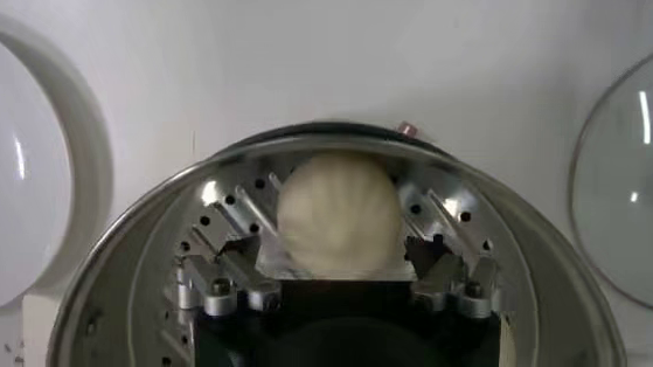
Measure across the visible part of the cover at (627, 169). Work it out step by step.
True size ~ 23.3 cm
Edges: (627, 73), (627, 296)
Apparent size = 296 - 73 = 223 px
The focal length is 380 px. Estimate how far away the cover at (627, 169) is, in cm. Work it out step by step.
Distance = focal length * true size / apparent size = 380 * 23.3 / 223 = 39.7 cm
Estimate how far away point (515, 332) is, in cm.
26.2
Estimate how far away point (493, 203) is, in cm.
24.0
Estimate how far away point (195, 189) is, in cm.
24.7
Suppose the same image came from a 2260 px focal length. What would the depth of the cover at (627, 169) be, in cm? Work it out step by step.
Distance = focal length * true size / apparent size = 2260 * 23.3 / 223 = 236.1 cm
